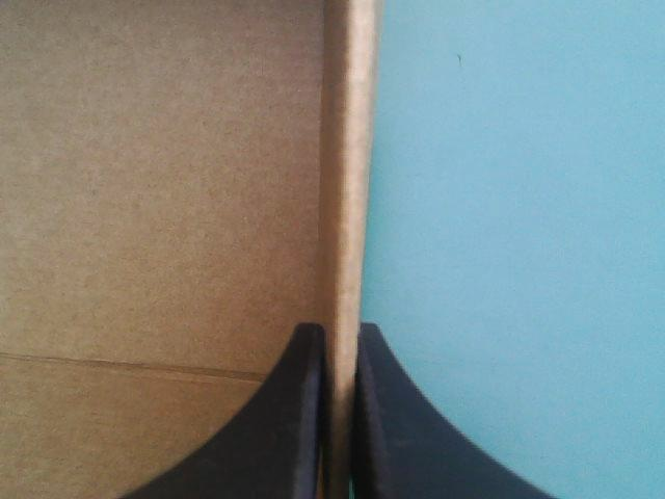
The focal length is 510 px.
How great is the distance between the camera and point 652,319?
0.211 meters

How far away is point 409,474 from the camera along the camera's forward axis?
6.5 cm

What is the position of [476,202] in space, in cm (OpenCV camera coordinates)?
(6.5, -1.0, 23.0)

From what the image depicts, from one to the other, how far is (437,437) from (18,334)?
0.607ft

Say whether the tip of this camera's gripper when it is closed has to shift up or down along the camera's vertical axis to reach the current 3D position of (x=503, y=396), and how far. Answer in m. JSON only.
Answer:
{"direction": "down", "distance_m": 0.036}

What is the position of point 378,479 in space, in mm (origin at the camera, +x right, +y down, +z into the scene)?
(6, 31, 64)

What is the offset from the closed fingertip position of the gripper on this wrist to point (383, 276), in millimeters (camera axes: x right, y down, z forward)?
(21, -10, 100)

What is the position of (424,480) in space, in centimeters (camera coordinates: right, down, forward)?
(1.1, 3.1, 6.3)

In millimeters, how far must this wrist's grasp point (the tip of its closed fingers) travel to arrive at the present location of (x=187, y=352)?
93

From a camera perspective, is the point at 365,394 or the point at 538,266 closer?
the point at 365,394

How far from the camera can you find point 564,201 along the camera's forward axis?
0.228 m

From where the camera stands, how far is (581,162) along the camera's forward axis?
0.233 metres

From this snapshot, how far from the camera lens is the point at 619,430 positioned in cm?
19.9

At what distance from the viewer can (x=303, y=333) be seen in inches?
4.38

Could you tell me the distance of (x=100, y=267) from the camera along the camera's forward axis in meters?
0.197

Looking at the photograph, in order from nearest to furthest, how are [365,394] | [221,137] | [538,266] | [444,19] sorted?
[365,394]
[221,137]
[538,266]
[444,19]

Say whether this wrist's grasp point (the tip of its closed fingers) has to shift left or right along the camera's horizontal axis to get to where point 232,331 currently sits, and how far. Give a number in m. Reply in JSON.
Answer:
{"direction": "left", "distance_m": 0.039}

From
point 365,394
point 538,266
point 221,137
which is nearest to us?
point 365,394

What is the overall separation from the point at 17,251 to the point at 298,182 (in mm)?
112

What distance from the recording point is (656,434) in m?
0.198

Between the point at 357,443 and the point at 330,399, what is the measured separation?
11mm

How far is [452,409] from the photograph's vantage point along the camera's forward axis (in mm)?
205

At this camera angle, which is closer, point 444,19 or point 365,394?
point 365,394

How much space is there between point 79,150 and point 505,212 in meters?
0.176

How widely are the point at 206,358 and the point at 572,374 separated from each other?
0.144 m

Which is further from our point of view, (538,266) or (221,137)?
(538,266)
